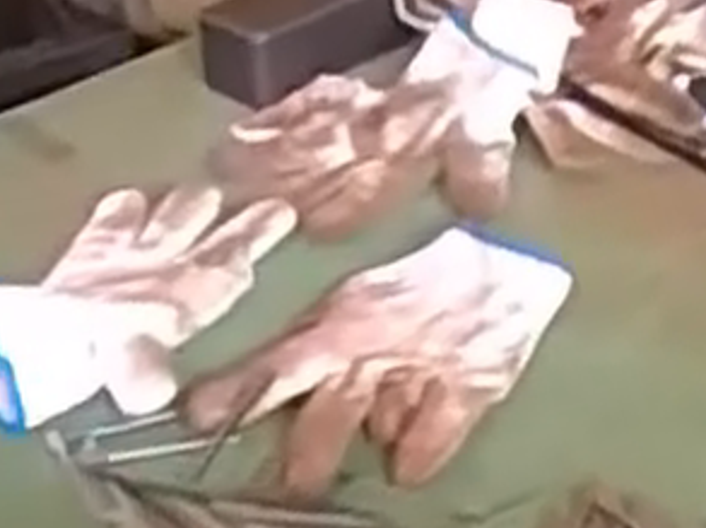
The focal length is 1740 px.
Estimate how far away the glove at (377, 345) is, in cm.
76.7
